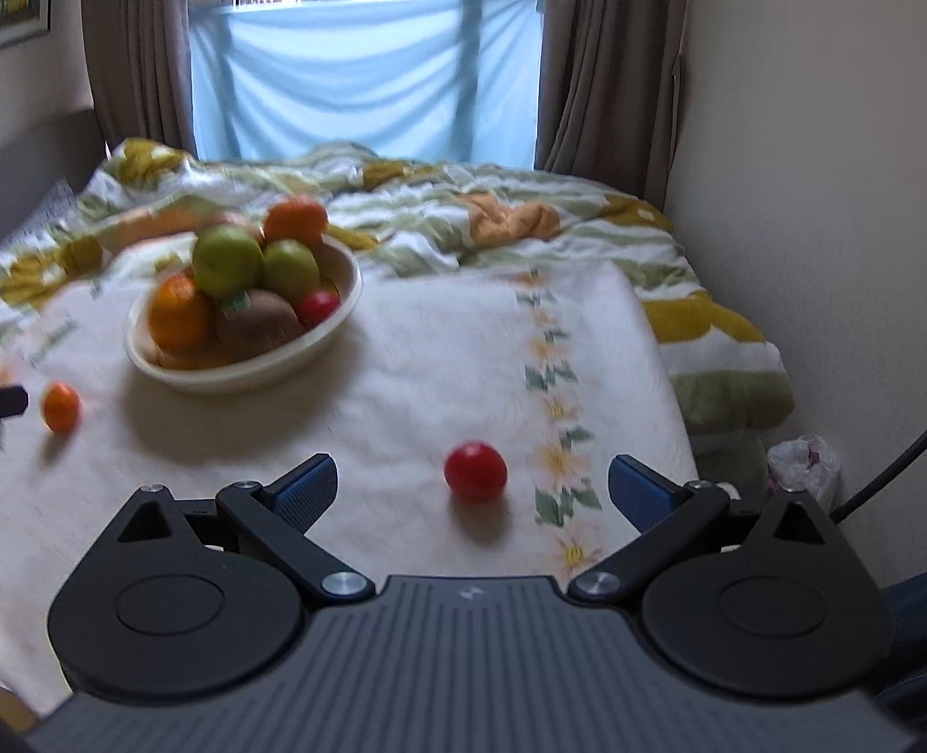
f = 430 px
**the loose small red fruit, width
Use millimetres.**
around 31 mm

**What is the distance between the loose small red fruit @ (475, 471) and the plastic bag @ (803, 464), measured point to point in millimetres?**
around 639 mm

